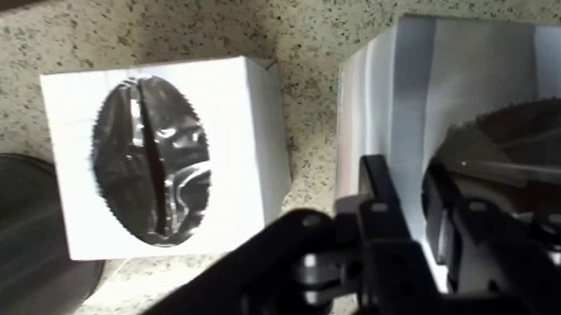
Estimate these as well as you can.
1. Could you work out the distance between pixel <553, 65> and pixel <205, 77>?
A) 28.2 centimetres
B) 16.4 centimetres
B)
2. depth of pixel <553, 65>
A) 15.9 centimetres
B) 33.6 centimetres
A)
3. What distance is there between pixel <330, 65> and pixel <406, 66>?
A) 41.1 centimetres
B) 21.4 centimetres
B)
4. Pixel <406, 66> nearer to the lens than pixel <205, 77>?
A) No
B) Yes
B)
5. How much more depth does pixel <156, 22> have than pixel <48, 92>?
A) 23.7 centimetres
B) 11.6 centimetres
B)
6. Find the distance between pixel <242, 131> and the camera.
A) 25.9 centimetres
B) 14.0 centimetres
A)
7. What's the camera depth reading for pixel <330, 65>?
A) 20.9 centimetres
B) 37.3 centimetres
B)
